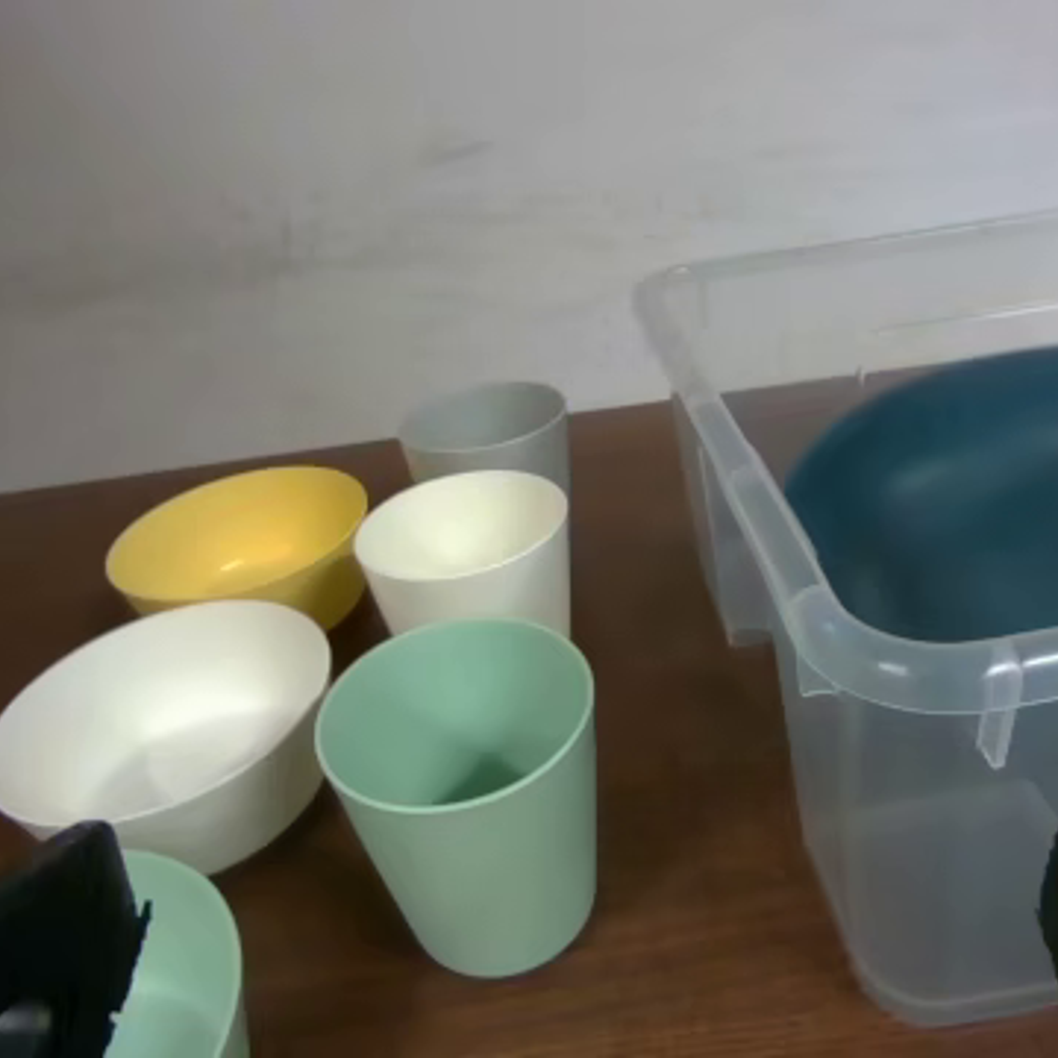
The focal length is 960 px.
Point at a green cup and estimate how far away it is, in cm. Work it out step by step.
Position in the image: (456, 733)
Edges: (452, 624), (460, 971)
Span in the image = sqrt((460 - 452)^2 + (971 - 624)^2) = 347 px
Physical span: about 9.7 cm
Distance = focal length * physical span / span in the image = 960 * 9.7 / 347 = 26.8 cm
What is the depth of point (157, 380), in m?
0.591
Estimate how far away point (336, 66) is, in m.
0.512
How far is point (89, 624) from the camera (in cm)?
46.6
